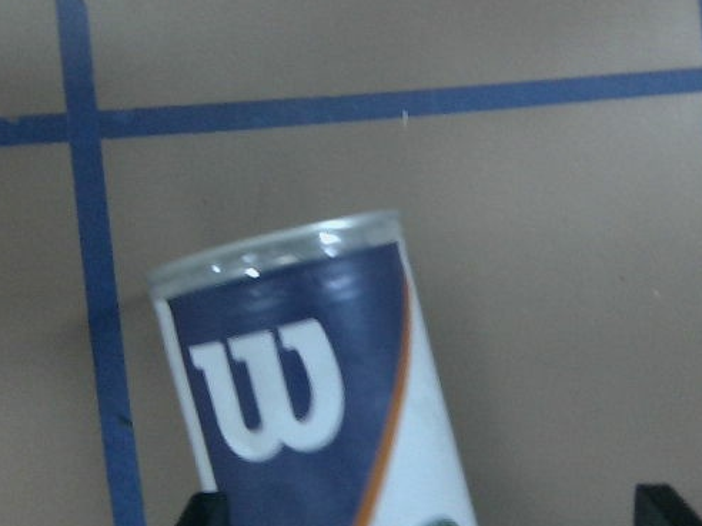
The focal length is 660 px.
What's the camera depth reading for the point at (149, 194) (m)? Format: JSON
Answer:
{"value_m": 0.233}
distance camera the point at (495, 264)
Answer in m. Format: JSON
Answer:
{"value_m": 0.251}
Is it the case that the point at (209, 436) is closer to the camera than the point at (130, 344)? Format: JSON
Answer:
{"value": true}
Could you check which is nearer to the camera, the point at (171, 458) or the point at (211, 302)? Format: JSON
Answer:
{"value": "point at (211, 302)"}
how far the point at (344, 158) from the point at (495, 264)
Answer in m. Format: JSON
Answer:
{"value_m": 0.070}
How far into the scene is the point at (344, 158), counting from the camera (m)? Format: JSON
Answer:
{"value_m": 0.244}
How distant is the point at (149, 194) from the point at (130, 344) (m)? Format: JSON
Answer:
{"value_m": 0.052}
